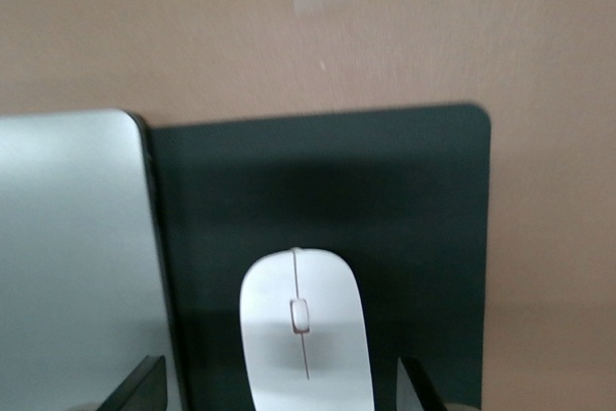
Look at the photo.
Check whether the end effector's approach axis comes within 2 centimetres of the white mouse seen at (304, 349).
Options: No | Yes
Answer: Yes
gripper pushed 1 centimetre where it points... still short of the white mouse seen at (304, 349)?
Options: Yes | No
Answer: Yes
